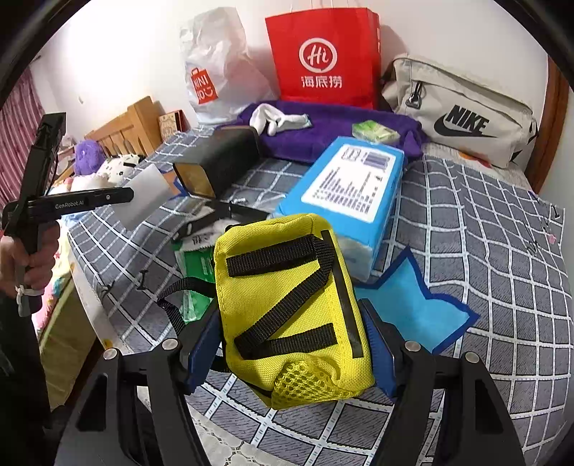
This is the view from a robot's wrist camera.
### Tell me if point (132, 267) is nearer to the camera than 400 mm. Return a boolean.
true

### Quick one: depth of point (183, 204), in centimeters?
30.5 cm

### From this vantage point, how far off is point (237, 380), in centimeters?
15.0 cm

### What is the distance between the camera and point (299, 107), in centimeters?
44.4 cm

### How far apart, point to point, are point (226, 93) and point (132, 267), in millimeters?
433 mm

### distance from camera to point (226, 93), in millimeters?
417 mm

